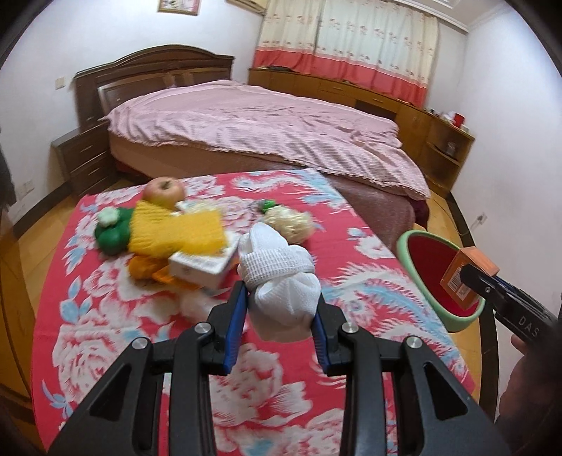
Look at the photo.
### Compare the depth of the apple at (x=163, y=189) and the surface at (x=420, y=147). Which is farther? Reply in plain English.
the surface at (x=420, y=147)

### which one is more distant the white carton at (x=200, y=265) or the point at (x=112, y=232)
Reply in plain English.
The point at (x=112, y=232), it's more distant.

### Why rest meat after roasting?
Resting helps the meat hold on to its juices when it is cut.

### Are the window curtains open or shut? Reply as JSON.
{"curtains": "shut"}

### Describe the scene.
This is a bedroom with a dark wooden bed, white walls and a curtained window. In front of the bed, a red floral cloth holds a pile of mixed items, including something yellow and a white box. Dark gripper parts reach into view, with a crumpled white item between the blue tips in the middle.

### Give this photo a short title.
Sorting clutter in a bedroom

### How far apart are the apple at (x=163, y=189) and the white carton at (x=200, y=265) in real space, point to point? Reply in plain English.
Roughly 16.5 centimetres in a straight line.

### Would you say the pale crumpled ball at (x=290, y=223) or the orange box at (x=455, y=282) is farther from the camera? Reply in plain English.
I think the pale crumpled ball.

